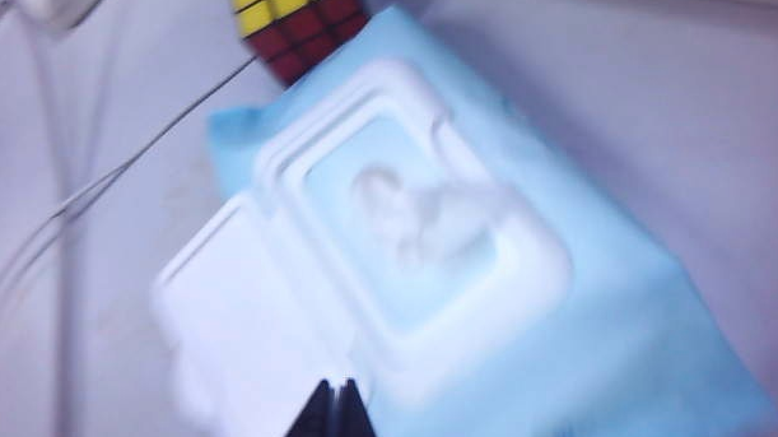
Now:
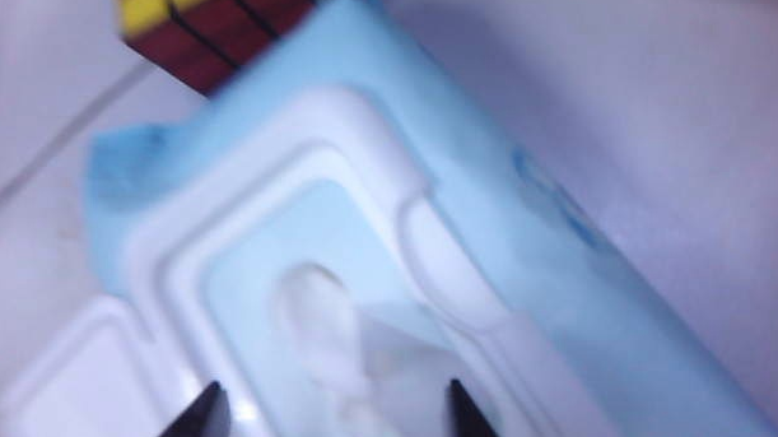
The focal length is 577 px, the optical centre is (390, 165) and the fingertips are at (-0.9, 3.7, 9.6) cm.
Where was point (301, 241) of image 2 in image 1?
[368, 152]
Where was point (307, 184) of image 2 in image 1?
[372, 118]
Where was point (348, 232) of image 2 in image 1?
[398, 144]
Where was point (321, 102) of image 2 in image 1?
[380, 69]
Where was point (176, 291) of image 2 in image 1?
[289, 186]
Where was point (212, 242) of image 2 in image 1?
[311, 155]
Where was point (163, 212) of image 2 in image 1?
[277, 140]
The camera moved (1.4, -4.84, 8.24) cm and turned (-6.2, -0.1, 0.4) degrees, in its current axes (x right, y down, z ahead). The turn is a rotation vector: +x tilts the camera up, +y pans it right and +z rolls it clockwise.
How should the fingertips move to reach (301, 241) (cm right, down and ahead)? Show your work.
Match in image 1: (368, 152)
Lens distortion: small
With the camera's turn undone = (368, 152) rotated by (6.2, 0.1, -0.4) degrees = (369, 89)
Parallax in y = 89 - 241 = -152 px
Pixels from centre = 89 - 165 = -76 px
Depth = (focal length * move down - pixels from centre * move ahead) / parallax = (577 * (-4.84) - (-76) * 8.24) / (-152) = (-2792.68 - (-626.24)) / (-152) = -2166.44 / (-152) = 14.3 cm
Right of the camera = (x - centre x) * depth / focal length = (301 - 390) * 14.3 / 577 = -2.2 cm
Down from the camera = (y - centre y) * depth / focal length = (241 - 165) * 14.3 / 577 = 1.9 cm
Offset = (right, down, depth) - fingertips = (-2.2, 1.9, 14.3) - (-0.9, 3.7, 9.6) = (-1.3, -1.8, 4.7) cm
Between the fingers? no
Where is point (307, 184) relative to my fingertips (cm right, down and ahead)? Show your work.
Match in image 1: (372, 118)
Lens distortion: small
With the camera's turn undone = (372, 118) rotated by (6.2, 0.1, -0.4) degrees = (372, 54)
Parallax in y = 54 - 184 = -130 px
Pixels from centre = 54 - 165 = -111 px
Depth = (focal length * move down - pixels from centre * move ahead) / parallax = (577 * (-4.84) - (-111) * 8.24) / (-130) = (-2792.68 - (-914.64)) / (-130) = -1878.04 / (-130) = 14.4 cm
Right of the camera = (x - centre x) * depth / focal length = (307 - 390) * 14.4 / 577 = -2.1 cm
Down from the camera = (y - centre y) * depth / focal length = (184 - 165) * 14.4 / 577 = 0.5 cm
Offset = (right, down, depth) - fingertips = (-2.1, 0.5, 14.4) - (-0.9, 3.7, 9.6) = (-1.2, -3.2, 4.8) cm
Between the fingers? no
